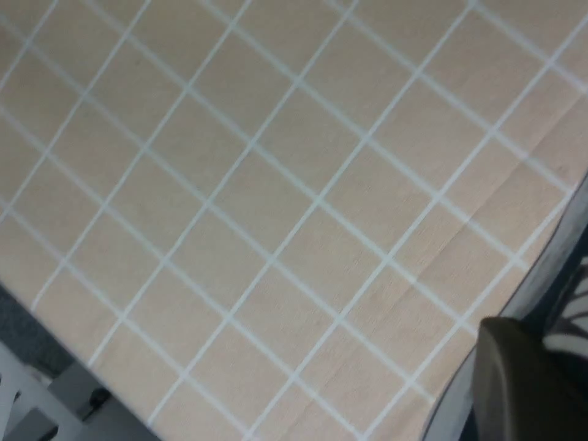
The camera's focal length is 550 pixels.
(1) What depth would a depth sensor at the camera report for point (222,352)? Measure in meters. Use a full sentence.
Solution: Point (222,352) sits 0.309 metres from the camera.
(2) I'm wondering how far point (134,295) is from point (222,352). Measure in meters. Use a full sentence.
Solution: The straight-line distance between point (222,352) and point (134,295) is 0.061 metres.
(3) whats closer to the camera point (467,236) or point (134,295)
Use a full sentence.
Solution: For point (467,236) versus point (134,295), closer to the camera is point (467,236).
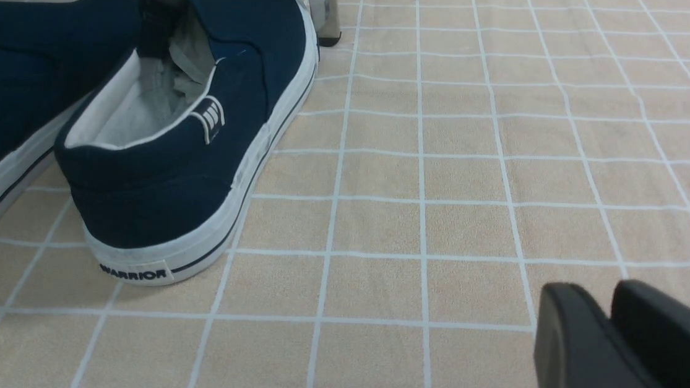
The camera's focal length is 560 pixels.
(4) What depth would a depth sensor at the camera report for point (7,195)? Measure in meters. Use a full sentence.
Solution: Point (7,195) sits 0.310 metres from the camera.
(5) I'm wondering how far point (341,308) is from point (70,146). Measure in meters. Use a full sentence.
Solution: The straight-line distance between point (70,146) and point (341,308) is 0.133 metres.
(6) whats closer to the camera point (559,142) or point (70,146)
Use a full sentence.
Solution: For point (559,142) versus point (70,146), closer to the camera is point (70,146).
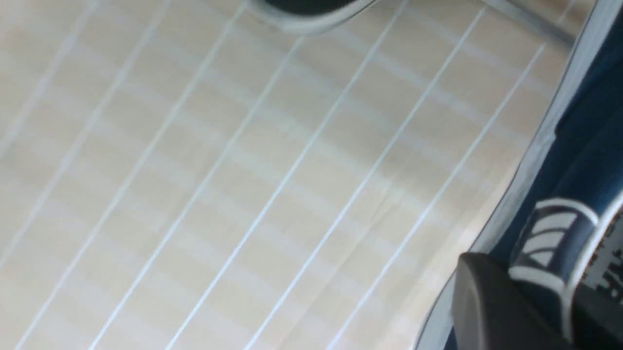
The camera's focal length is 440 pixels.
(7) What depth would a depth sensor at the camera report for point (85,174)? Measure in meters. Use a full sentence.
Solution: Point (85,174) sits 0.330 metres from the camera.
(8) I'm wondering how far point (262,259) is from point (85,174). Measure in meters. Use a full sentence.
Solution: The straight-line distance between point (85,174) and point (262,259) is 0.146 metres.
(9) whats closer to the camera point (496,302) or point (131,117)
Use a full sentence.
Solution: For point (496,302) versus point (131,117), closer to the camera is point (496,302).
